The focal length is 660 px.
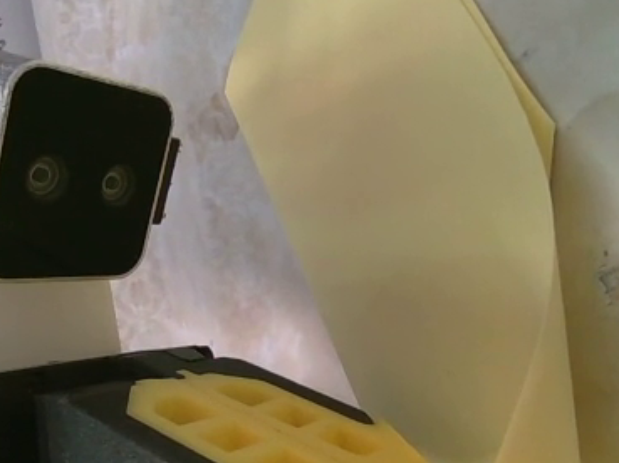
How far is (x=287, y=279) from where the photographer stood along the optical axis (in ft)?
0.72

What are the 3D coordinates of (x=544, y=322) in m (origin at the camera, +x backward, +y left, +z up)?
(-0.126, -0.043, -0.017)

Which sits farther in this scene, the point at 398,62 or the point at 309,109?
the point at 309,109

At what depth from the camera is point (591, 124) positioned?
0.363 feet

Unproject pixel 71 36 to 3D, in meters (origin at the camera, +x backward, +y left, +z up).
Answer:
(-0.482, 0.179, 0.147)

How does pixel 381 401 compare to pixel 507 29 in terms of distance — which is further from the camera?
pixel 381 401

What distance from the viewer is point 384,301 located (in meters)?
0.17

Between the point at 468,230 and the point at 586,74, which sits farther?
the point at 468,230

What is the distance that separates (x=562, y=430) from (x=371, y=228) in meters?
0.07

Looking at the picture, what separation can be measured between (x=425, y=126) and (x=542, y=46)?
0.03 metres

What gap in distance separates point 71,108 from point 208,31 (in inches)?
5.65

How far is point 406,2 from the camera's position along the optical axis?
144mm

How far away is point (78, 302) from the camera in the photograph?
0.15 metres

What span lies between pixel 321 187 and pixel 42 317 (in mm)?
85

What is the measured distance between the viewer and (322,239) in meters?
0.19

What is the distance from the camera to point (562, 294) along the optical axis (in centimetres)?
12.2

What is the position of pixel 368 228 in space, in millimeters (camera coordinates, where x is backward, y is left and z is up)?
(-171, -15, 1)

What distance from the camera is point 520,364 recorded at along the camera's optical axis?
0.13m

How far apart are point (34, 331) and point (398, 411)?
9.3 cm

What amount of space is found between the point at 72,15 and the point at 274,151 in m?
0.33

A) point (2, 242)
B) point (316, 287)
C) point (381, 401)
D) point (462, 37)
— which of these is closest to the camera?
point (2, 242)

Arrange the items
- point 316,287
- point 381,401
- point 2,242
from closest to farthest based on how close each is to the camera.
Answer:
point 2,242
point 381,401
point 316,287

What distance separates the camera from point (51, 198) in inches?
4.42
